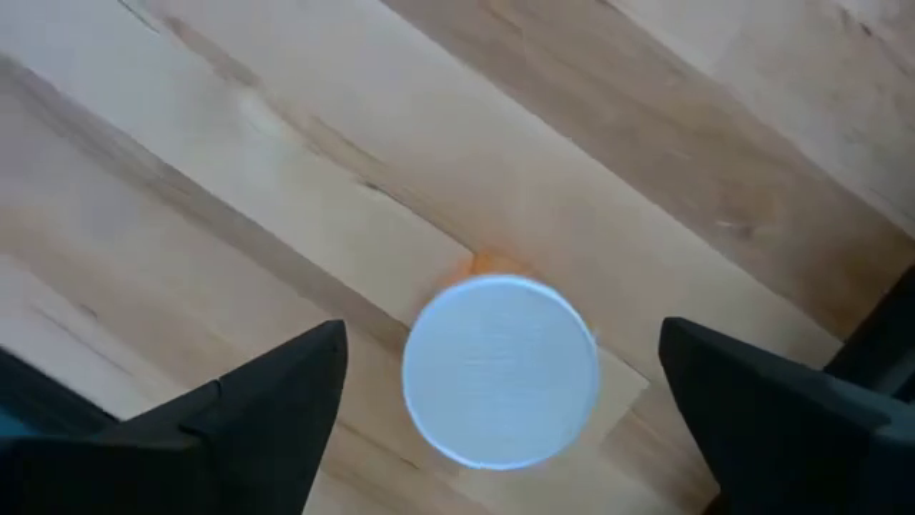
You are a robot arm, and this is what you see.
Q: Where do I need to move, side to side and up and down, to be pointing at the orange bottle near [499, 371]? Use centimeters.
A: Left by 0.3 cm, down by 0.9 cm.
